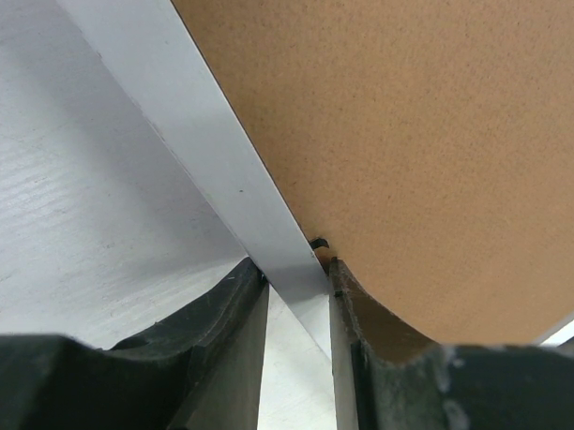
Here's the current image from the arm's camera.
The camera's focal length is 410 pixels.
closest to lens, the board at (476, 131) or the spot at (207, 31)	the spot at (207, 31)
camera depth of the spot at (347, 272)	12.5 centimetres
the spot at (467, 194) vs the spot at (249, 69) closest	the spot at (249, 69)
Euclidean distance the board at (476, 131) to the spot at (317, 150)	6.3 centimetres
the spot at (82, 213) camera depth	12.4 centimetres
